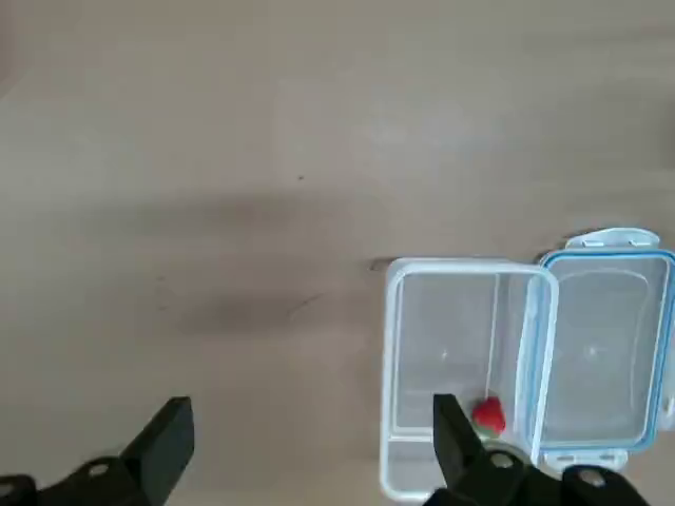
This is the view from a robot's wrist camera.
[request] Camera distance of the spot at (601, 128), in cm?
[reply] Along the camera's viewing axis, the spot at (601, 128) is 34.7 centimeters out.
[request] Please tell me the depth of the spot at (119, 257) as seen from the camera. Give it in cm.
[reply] The spot at (119, 257) is at a depth of 36.6 centimeters.
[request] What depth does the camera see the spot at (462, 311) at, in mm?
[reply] The spot at (462, 311) has a depth from the camera of 377 millimeters.
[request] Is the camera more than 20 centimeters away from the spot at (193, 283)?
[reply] yep
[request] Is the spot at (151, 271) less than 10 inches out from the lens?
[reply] nope
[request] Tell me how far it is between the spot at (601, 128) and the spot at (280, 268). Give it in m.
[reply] The real-world distance between the spot at (601, 128) and the spot at (280, 268) is approximately 0.305 meters.
